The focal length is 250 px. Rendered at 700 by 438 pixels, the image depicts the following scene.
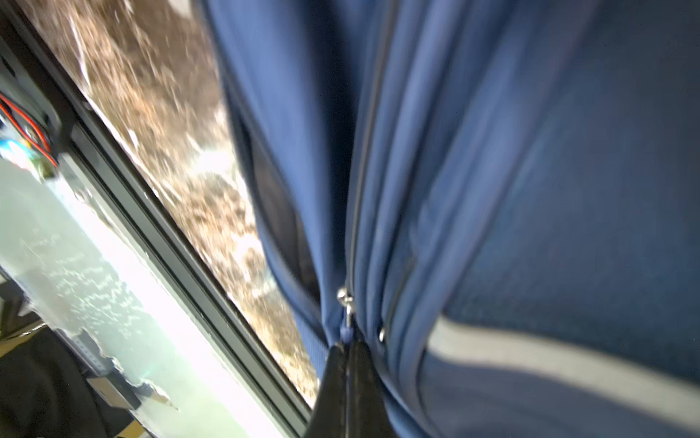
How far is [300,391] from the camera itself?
0.709ft

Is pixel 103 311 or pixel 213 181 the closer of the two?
pixel 213 181

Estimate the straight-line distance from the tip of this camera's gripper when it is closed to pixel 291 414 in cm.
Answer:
19.6

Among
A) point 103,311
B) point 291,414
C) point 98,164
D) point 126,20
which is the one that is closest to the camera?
point 126,20

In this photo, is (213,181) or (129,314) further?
(129,314)

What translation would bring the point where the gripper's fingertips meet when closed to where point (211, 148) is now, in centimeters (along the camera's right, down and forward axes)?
(-8.0, -8.9, 4.8)

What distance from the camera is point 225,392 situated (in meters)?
0.271

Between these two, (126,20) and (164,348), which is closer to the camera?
(126,20)

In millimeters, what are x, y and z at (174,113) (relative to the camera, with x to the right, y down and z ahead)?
(-101, -57, 143)

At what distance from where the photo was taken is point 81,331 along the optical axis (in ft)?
1.297

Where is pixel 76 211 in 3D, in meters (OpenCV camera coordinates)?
(-0.257, -0.006, 0.231)

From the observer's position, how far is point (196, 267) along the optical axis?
0.646 ft

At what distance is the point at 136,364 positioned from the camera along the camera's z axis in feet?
1.167

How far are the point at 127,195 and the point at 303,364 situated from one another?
0.615 feet

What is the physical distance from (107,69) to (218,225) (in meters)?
0.108

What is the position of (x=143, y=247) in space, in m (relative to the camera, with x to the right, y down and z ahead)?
(-0.178, 0.023, 0.213)

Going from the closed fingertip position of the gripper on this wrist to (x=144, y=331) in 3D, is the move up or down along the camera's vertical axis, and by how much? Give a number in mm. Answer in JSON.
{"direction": "down", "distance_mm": 73}

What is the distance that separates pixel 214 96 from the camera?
0.421 feet

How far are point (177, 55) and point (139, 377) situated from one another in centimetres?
45.9

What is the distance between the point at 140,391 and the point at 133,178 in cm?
41.2

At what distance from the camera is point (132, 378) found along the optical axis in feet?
1.288

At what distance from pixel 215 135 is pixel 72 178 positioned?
17.5cm

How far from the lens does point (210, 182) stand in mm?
156

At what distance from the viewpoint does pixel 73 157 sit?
19.7 centimetres

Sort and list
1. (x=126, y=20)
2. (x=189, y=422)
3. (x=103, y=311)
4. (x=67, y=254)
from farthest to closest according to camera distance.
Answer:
(x=189, y=422), (x=103, y=311), (x=67, y=254), (x=126, y=20)

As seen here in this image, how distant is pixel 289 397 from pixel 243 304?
0.097m
